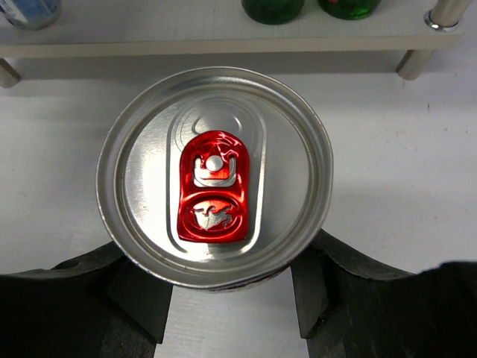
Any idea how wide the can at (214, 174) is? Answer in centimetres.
6.7
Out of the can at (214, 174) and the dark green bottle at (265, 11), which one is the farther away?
dark green bottle
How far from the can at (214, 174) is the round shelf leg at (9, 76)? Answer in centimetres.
36.7
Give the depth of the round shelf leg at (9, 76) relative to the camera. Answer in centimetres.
32.2
